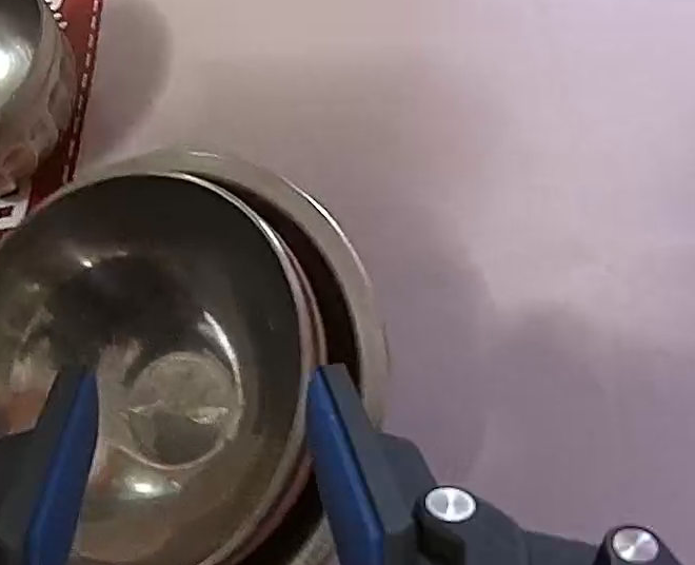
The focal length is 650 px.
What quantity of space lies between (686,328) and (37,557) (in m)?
0.19

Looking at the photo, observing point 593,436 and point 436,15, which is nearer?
point 593,436

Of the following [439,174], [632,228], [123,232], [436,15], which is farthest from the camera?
[436,15]

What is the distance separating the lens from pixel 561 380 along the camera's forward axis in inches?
7.72

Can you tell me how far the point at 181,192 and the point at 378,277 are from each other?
0.256 ft

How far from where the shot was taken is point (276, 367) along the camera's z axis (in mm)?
165

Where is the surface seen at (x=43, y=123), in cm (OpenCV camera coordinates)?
(-12.2, -6.4, 23.4)

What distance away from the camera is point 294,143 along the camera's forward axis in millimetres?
246

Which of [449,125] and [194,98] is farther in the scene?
[194,98]

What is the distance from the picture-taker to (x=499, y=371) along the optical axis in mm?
202

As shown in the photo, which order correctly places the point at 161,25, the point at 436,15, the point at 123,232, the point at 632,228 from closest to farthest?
the point at 123,232 < the point at 632,228 < the point at 436,15 < the point at 161,25

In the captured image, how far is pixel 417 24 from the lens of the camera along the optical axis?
9.88 inches

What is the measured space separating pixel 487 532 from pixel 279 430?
0.09m

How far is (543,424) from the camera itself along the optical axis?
0.634 ft

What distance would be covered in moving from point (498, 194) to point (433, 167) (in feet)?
0.09

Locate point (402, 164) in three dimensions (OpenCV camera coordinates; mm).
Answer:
(21, -42, 232)

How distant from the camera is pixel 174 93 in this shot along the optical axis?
26.9 centimetres

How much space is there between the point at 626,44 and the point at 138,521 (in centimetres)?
23.7

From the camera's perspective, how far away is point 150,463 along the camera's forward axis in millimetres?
174

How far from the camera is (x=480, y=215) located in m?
0.22

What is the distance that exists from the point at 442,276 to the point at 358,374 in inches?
2.73

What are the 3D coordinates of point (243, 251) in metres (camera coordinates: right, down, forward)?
(-0.028, -0.008, 0.170)
